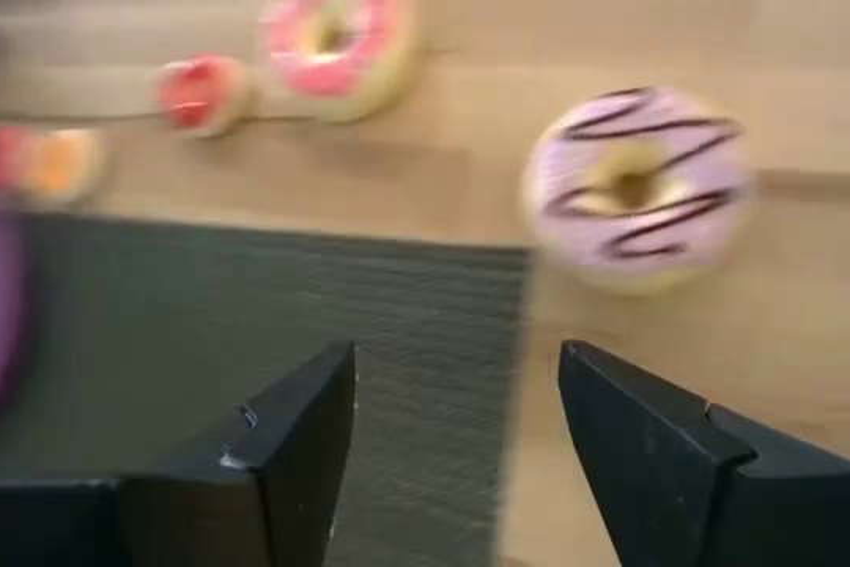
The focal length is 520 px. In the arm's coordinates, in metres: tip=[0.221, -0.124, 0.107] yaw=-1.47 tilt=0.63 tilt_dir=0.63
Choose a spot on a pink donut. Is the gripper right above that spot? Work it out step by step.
Pink donut: at (321, 76)
Spot straight below the gripper: (540, 372)
Offset right in the image ≈ -0.094 m
Offset up in the image ≈ 0.140 m
Image right, in the arm's axes = (cos(yaw), sin(yaw)) = (cos(-1.47), sin(-1.47)) = (0.101, -0.995)
Image up, in the arm's axes = (-sin(yaw), cos(yaw)) = (0.995, 0.101)
Move = offset right × image right + offset up × image up = -0.094 × (0.101, -0.995) + 0.140 × (0.995, 0.101) = (0.130, 0.108) m
New position = tip + move = (0.221, -0.124) + (0.130, 0.108) = (0.351, -0.016) m
Length of the move = √(0.130² + 0.108²) = 0.169 m
Lined up (within 0.02 m)? 0.169 ≥ 0.02, so no
